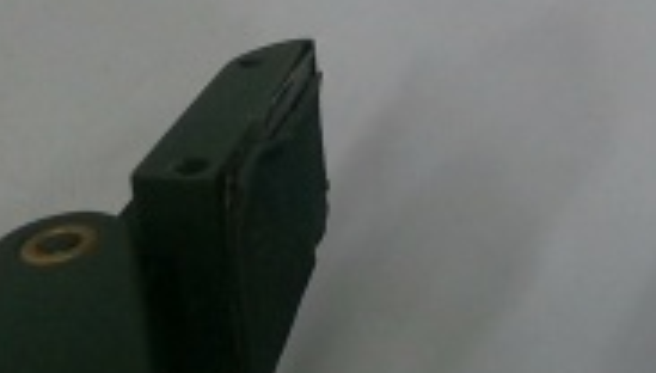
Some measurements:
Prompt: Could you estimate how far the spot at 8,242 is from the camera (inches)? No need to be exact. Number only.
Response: 3

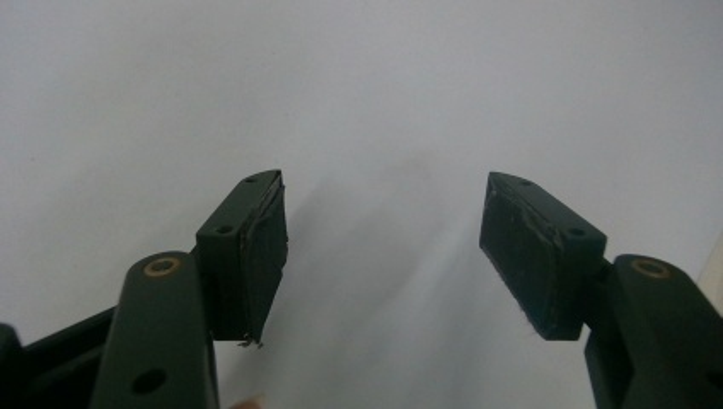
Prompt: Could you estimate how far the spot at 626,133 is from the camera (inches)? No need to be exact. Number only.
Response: 6

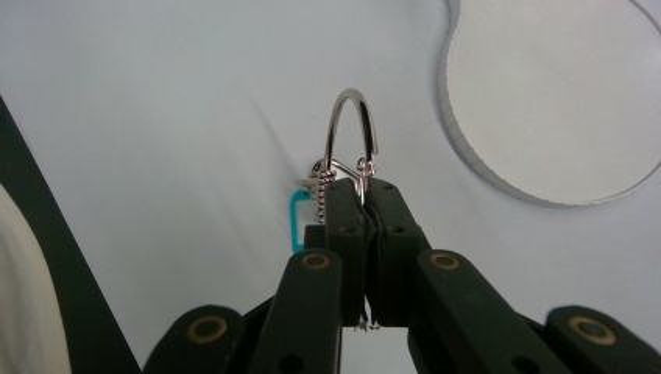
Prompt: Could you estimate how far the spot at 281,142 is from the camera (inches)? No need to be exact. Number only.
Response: 9

